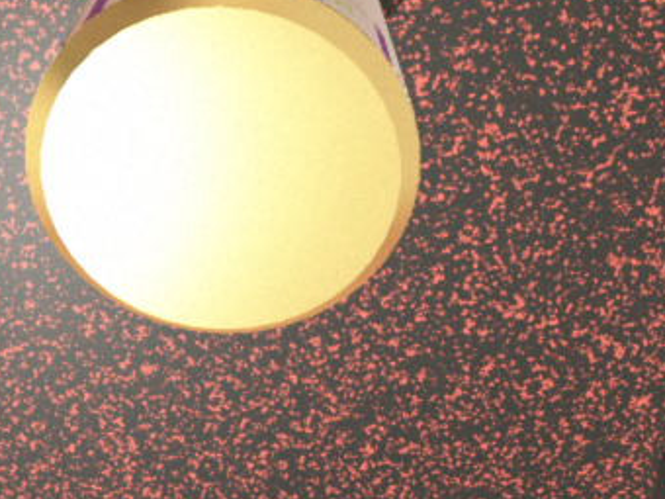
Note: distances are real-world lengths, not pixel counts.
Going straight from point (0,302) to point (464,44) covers 17.2cm.
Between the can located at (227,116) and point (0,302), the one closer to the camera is the can located at (227,116).
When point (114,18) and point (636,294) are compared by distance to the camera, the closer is point (114,18).
